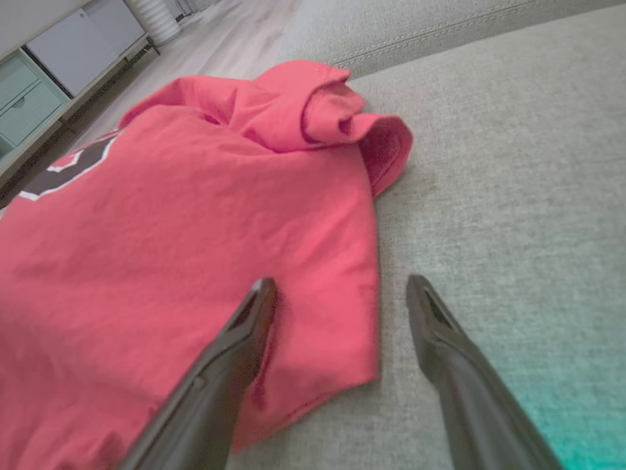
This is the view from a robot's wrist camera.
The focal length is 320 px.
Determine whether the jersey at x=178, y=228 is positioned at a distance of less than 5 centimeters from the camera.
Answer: no
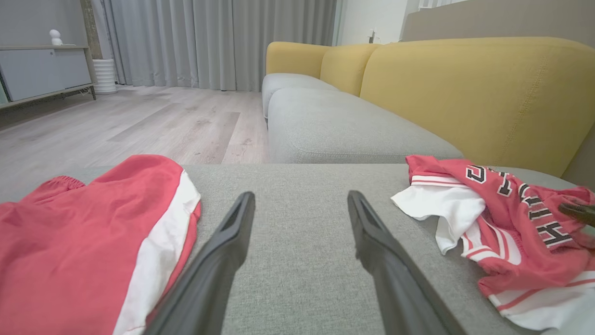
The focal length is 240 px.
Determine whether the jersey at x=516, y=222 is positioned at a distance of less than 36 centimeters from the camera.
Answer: yes
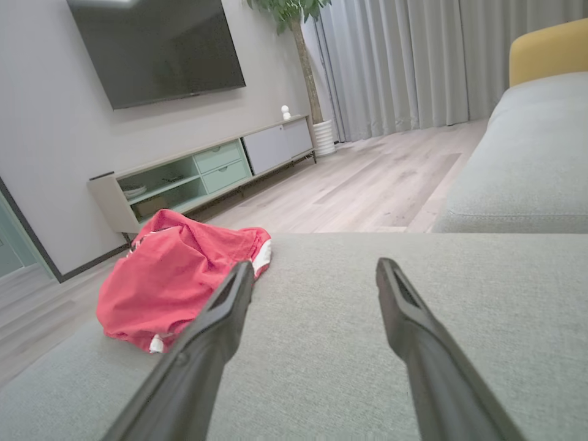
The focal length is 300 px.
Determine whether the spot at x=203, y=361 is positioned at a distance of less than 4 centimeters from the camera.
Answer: no
